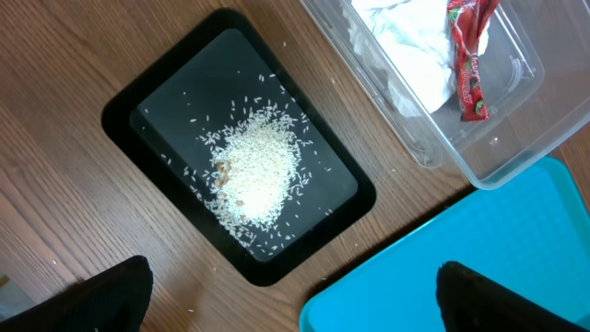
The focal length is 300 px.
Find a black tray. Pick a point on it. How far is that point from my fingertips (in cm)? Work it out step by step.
Where the fingertips would meet: at (294, 273), depth ≈ 9.5 cm
Black tray: at (204, 77), depth ≈ 34.2 cm
Ahead = object depth - fingertip depth = 34.2 - 9.5 = 24.7 cm
Right of the fingertips ≈ -10.5 cm
Down from the fingertips ≈ -13.7 cm
Straight-line distance = sqrt(ahead^2 + right^2 + down^2) = sqrt(24.7^2 + (-10.5)^2 + (-13.7)^2) = 30.1 cm
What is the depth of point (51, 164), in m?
0.349
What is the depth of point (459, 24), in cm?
32.3
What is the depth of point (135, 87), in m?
0.338
